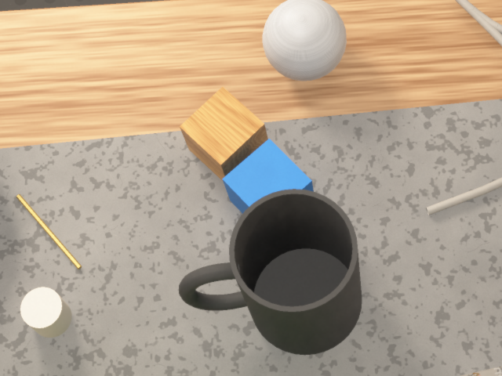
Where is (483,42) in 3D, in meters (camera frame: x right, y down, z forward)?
(0.160, -0.100, 0.827)

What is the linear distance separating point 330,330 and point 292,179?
10.2 centimetres

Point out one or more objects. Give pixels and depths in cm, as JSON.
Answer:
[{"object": "mug", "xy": [289, 270], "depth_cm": 77.8}]

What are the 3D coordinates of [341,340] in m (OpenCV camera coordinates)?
(0.057, 0.096, 0.758)

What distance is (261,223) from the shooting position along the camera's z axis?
2.344 ft

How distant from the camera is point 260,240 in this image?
0.734m

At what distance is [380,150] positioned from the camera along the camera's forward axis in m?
0.805

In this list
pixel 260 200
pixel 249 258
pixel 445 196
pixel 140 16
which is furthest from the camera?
pixel 140 16

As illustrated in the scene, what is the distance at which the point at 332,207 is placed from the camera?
0.684 metres

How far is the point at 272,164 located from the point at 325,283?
0.084 meters

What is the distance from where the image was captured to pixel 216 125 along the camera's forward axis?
0.781 m

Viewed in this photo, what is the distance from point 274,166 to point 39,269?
17.4cm

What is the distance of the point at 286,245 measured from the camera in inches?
30.36

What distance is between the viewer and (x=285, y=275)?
77.7cm

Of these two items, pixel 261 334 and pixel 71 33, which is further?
pixel 71 33

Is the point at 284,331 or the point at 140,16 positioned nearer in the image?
the point at 284,331

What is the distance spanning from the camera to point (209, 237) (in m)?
0.796

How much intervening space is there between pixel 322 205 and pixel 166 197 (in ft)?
0.503
